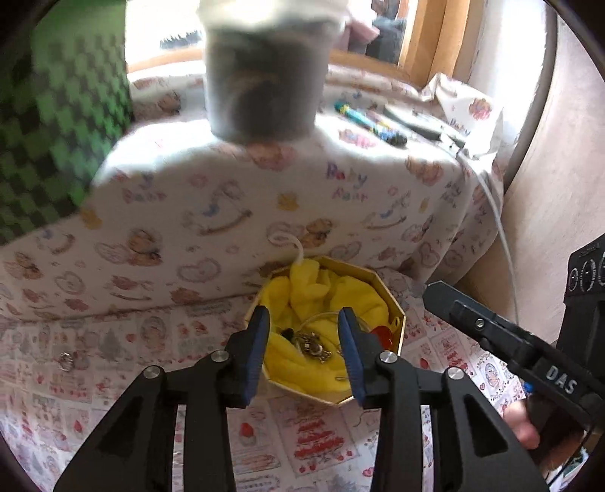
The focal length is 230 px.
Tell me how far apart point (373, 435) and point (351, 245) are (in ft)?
0.560

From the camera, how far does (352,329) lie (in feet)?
0.324

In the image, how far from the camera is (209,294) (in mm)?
196

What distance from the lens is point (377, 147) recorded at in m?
0.147

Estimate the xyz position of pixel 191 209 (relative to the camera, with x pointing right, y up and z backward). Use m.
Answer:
(-0.066, 0.026, -0.127)

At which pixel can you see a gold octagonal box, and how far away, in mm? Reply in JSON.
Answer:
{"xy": [393, 314], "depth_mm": 179}

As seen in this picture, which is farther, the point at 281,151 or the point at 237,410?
the point at 237,410

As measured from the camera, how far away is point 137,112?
14.2 centimetres

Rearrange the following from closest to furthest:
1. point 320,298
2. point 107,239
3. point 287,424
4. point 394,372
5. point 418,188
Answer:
point 394,372, point 107,239, point 287,424, point 418,188, point 320,298

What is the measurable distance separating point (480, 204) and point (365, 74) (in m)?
0.209

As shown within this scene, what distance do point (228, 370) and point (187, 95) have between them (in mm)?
208

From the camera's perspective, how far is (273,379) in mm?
155

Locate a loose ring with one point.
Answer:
(65, 360)

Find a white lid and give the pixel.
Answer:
(273, 14)

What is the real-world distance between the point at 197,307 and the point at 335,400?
5.78 inches

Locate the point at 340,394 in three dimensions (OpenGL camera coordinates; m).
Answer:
(0.027, -0.098, -0.137)

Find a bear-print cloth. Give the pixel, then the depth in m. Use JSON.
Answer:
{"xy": [265, 197], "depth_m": 0.138}

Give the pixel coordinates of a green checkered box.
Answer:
(49, 125)

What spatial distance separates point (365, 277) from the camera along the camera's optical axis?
200 millimetres

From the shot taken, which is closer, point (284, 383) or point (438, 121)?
point (284, 383)

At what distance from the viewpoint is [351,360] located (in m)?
0.087

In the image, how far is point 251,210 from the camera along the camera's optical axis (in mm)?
143
